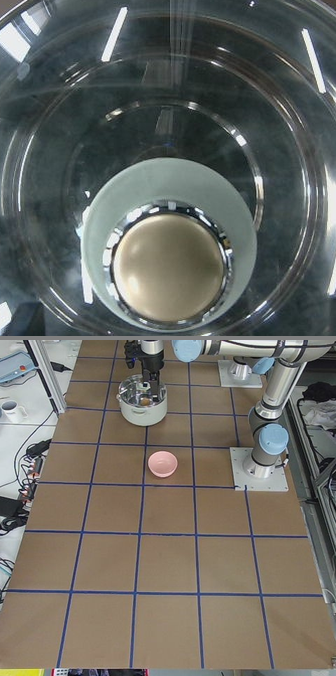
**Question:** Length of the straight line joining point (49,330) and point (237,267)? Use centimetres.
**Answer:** 12.1 cm

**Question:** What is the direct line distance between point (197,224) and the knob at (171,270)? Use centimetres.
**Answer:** 1.7 cm

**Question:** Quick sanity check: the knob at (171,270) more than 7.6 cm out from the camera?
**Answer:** yes

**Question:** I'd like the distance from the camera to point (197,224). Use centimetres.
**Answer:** 15.0 cm

